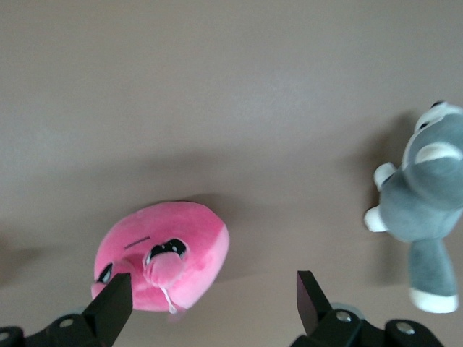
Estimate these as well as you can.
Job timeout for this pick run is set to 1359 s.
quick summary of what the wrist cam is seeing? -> A pink plush with a face and a grey and white plush toy lie on a plain light surface, with two black gripper fingers at the bottom edge.
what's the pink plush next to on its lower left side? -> It's next to the left gripper finger.
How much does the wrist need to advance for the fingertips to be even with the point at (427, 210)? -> roughly 19.5 centimeters
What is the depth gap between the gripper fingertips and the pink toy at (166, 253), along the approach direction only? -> roughly 11.5 centimeters
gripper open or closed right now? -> It's open, with a wide gap between the fingers.
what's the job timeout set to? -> The job timeout is 1359 s.
